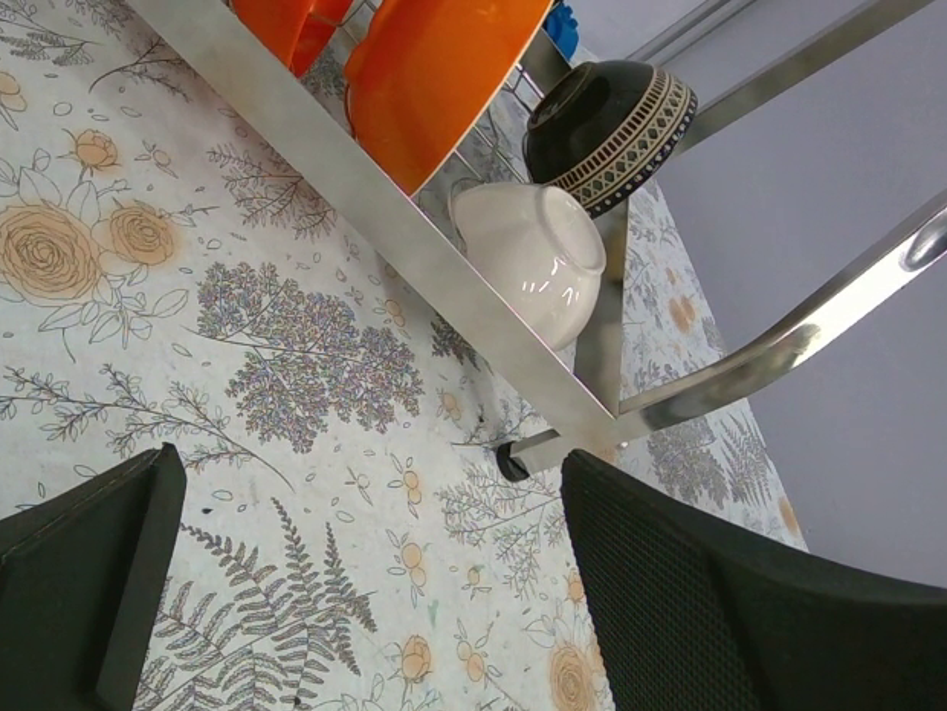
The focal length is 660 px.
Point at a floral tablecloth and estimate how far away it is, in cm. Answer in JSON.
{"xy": [46, 253], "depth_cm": 23.6}
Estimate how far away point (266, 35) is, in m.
0.267
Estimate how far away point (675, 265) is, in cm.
72.5
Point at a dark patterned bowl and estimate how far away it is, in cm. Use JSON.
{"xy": [611, 115], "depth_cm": 37.8}
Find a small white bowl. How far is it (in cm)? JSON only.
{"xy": [527, 253], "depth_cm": 31.4}
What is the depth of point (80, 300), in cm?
23.8
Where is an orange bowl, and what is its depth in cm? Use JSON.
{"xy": [443, 69], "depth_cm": 25.6}
